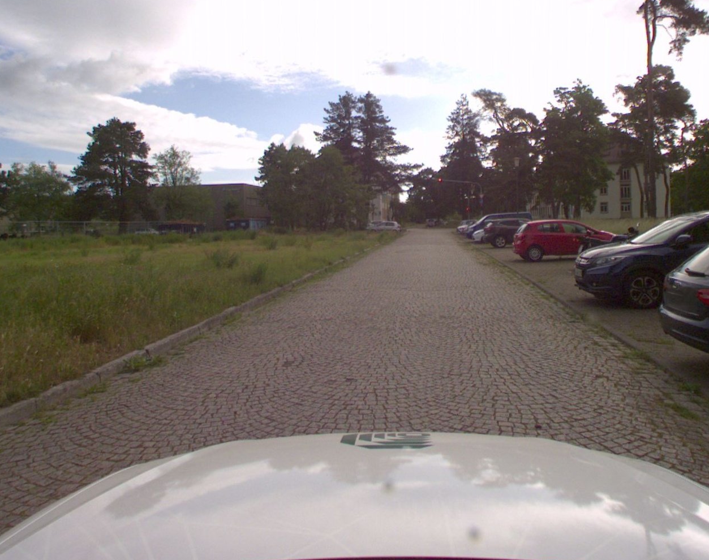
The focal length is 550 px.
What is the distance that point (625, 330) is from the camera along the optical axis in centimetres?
747

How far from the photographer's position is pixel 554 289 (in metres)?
11.8

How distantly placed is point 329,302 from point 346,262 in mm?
11322

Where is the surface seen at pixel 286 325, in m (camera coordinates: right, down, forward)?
(-1.02, 0.66, 8.49)

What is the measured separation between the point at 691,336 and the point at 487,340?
2404 mm

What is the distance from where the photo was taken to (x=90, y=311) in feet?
24.6

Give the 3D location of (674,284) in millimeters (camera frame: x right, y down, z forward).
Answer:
(3332, 44, 5599)

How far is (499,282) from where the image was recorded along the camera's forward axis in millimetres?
12909

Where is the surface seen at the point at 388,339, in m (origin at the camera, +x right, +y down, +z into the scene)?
(0.45, 0.75, 7.23)

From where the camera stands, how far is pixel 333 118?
254ft

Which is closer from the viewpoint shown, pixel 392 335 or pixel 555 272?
pixel 392 335

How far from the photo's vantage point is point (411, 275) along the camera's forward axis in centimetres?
1484

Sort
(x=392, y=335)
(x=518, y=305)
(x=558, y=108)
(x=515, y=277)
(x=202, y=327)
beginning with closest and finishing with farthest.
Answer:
1. (x=392, y=335)
2. (x=202, y=327)
3. (x=518, y=305)
4. (x=515, y=277)
5. (x=558, y=108)

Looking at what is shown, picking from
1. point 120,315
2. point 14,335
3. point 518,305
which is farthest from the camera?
point 518,305

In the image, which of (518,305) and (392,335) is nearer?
(392,335)

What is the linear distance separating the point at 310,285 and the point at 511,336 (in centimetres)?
751

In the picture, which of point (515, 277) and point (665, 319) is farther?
point (515, 277)

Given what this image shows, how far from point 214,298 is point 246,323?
6.59ft

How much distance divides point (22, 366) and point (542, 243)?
1688 centimetres

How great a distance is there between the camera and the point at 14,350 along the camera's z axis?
6.00 meters

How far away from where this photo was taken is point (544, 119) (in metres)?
58.0

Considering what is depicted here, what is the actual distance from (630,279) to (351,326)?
4919mm

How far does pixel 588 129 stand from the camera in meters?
68.7
